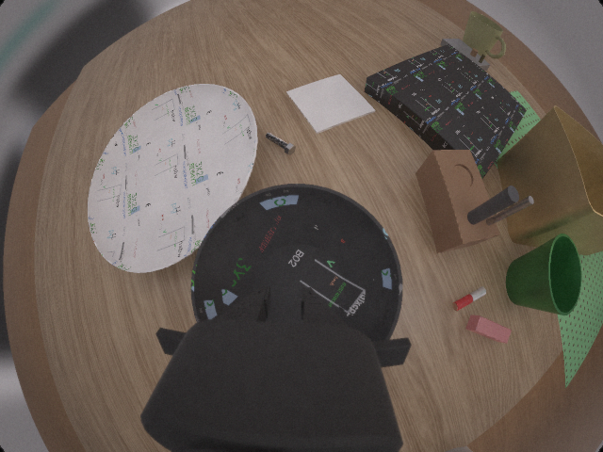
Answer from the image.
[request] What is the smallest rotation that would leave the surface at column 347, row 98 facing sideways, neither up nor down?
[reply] Roughly 90°
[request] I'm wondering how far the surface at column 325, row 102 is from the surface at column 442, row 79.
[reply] Roughly 18.7 cm
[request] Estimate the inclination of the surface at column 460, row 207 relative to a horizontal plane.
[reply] Roughly 0°
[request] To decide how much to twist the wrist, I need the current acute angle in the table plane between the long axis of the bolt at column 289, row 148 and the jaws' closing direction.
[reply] Roughly 39°
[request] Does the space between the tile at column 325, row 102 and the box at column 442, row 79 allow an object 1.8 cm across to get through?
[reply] Nope
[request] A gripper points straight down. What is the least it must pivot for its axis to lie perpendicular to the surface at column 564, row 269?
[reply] Roughly 80°
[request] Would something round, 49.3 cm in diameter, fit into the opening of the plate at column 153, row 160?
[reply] Nope
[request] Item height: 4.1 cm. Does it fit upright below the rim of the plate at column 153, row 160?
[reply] Nope
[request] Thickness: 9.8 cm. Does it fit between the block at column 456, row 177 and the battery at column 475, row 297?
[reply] Nope
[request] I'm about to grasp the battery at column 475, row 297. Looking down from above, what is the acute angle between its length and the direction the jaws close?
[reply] Roughly 17°
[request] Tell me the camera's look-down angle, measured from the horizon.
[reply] Roughly 74°
